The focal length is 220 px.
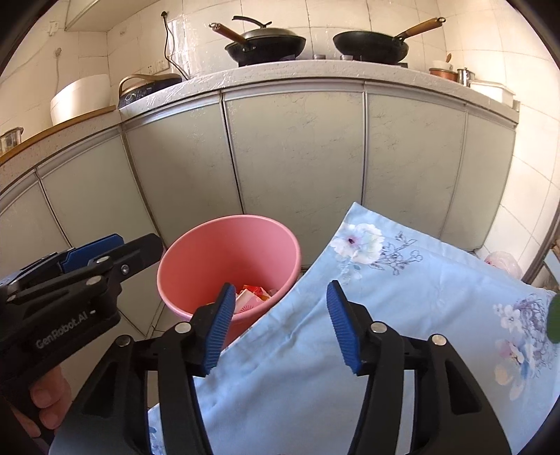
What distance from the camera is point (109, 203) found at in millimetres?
512

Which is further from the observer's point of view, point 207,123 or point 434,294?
point 207,123

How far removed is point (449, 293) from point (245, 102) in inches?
24.30

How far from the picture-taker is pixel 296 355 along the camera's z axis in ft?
0.627

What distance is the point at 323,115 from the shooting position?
1.718 ft

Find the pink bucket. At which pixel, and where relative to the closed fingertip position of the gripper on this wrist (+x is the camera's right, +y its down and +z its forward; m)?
(209, 255), offset (-0.141, 0.012, 0.279)

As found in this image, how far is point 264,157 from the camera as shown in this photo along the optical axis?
23.92 inches

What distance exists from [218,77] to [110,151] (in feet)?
1.354

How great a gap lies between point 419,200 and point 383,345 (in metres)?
0.764

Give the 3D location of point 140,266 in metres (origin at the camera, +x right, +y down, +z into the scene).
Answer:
(-0.083, 0.021, 0.106)

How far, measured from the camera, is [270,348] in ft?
0.648

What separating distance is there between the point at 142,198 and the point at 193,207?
215 millimetres

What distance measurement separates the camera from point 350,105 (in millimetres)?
500

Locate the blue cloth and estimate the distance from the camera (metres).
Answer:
(401,297), 0.230 metres

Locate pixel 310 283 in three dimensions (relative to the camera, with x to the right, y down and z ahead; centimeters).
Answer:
(3.7, 6.6, 26.0)

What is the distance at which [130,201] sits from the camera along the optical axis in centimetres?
61.6

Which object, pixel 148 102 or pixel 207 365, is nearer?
pixel 207 365

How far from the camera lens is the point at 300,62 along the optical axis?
1.399 ft

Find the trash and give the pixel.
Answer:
(256, 292)

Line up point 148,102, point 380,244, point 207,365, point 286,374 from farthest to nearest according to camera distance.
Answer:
point 148,102 > point 380,244 > point 286,374 > point 207,365
